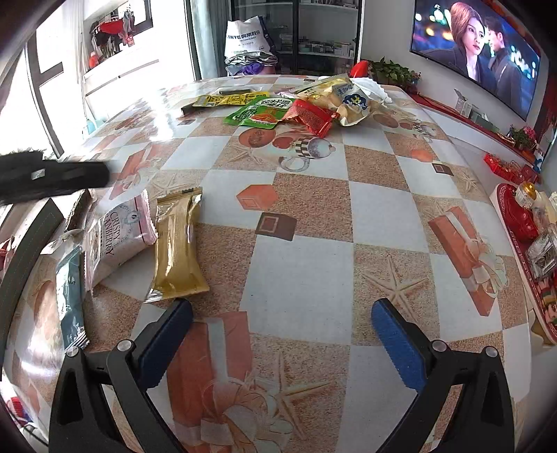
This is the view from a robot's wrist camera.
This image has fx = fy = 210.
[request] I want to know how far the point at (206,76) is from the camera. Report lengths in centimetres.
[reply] approximately 106.3 cm
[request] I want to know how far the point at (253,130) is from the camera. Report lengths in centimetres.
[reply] approximately 23.4 cm
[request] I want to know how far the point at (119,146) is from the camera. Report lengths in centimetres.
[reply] approximately 24.8 cm
